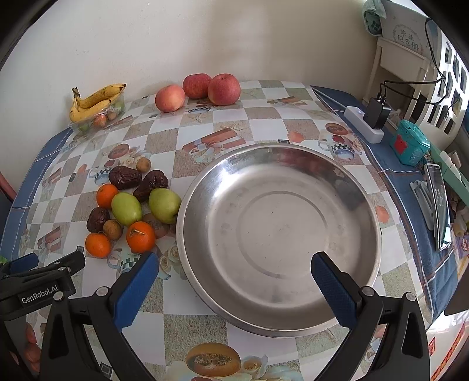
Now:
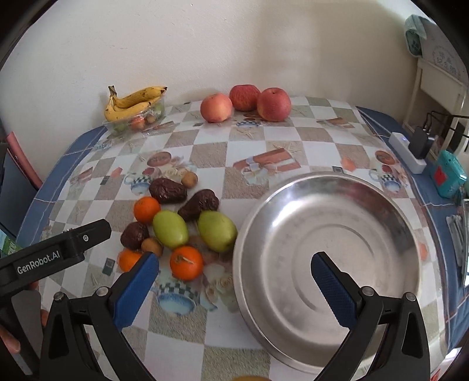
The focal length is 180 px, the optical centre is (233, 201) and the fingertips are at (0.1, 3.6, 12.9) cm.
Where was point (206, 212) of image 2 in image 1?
[155, 190]
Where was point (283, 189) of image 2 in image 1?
[223, 162]
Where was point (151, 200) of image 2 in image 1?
[109, 187]
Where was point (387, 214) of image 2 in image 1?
[337, 179]
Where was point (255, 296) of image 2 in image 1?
[202, 263]
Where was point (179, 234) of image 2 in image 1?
[132, 211]
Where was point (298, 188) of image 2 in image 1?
[238, 160]
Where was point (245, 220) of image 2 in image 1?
[187, 193]
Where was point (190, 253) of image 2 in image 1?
[142, 227]
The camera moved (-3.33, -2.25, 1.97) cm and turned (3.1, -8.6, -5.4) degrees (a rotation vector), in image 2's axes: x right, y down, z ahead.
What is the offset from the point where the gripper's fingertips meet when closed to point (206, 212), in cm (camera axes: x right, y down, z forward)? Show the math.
Match in image 1: (155, 190)
Lens distortion: too large to triangulate
Depth by eye ≈ 20.0 cm
Right of the camera = (x − centre x) × depth / focal length = (206 − 233) × 20.0 / 180 = -3.0 cm
Down from the camera = (y − centre y) × depth / focal length = (212 − 201) × 20.0 / 180 = 1.2 cm
Offset = (right, down, depth) − fingertips = (-3.0, 1.2, 20.0) − (0.1, 3.6, 12.9) = (-3.1, -2.4, 7.1) cm
Would closing now pinch that exact spot? no
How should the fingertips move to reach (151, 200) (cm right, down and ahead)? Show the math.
Match in image 1: (109, 187)
Lens distortion: too large to triangulate
Depth by eye ≈ 21.9 cm
Right of the camera ≈ -10.8 cm
Down from the camera ≈ -0.1 cm
Offset = (right, down, depth) − fingertips = (-10.8, -0.1, 21.9) − (0.1, 3.6, 12.9) = (-10.9, -3.7, 9.0) cm
Would closing now pinch that exact spot? no
